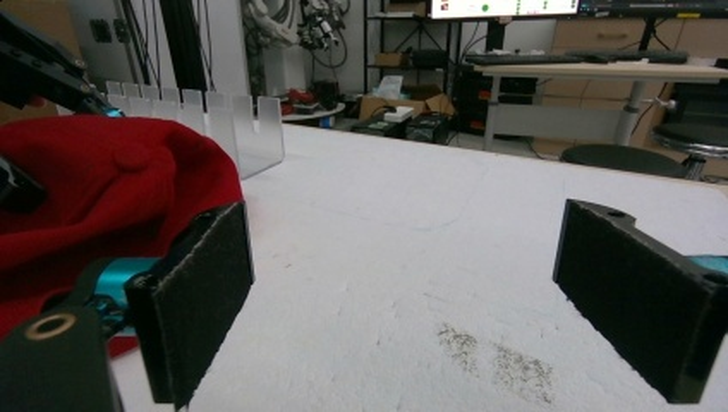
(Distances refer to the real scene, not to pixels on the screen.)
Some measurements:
How far would I have to move to get from pixel (54, 79) to pixel (291, 134) in a straight line?
28.8 centimetres
checking depth order, pixel (253, 332) or pixel (529, 242) nearer the camera?
Pixel (253, 332)
Range to pixel (54, 79)?
22.9 centimetres
What's the distance to pixel (59, 170) from the camera position?
18.2 centimetres
Tell me the depth offset from pixel (42, 45) to pixel (291, 134).
26.6 centimetres
Tell me the distance from the viewpoint to pixel (297, 356).
16.6 centimetres
